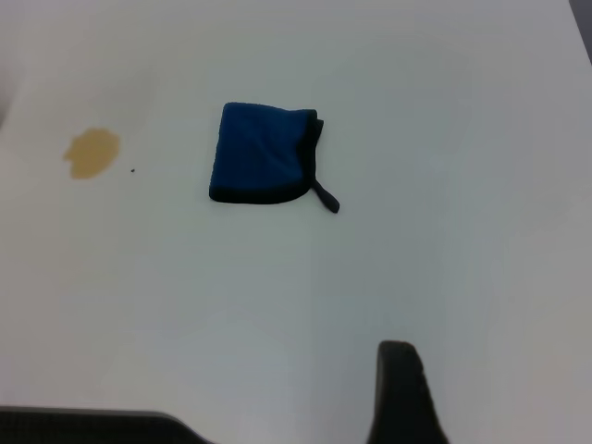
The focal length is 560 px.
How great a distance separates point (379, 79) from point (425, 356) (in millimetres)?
335

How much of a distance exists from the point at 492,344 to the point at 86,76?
1.725 ft

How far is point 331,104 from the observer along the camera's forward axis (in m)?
0.638

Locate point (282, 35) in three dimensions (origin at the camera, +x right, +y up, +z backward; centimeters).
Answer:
(-1.0, 23.7, -70.0)

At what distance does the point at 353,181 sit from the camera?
579mm

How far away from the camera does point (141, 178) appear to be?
1.910 feet

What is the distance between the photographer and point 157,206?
563 mm

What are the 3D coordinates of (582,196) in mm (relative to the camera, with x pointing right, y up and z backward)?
(291, 30, -569)

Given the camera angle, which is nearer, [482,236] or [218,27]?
[482,236]

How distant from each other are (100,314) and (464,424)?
1.052ft

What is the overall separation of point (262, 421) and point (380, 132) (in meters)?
0.329

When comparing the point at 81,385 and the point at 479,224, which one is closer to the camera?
the point at 81,385

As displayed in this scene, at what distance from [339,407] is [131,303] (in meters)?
0.203

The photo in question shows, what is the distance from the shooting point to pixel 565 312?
0.502m

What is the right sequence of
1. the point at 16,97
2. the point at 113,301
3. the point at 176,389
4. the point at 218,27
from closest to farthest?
the point at 176,389, the point at 113,301, the point at 16,97, the point at 218,27

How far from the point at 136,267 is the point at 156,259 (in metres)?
0.020

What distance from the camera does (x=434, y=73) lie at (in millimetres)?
663

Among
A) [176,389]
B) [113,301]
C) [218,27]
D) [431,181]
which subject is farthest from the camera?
[218,27]

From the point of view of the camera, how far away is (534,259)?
1.739ft

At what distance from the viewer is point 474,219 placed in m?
0.554

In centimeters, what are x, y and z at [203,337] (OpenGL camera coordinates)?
(-7.6, -9.6, -49.0)

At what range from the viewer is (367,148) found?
60.3 centimetres

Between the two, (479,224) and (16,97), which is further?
(16,97)
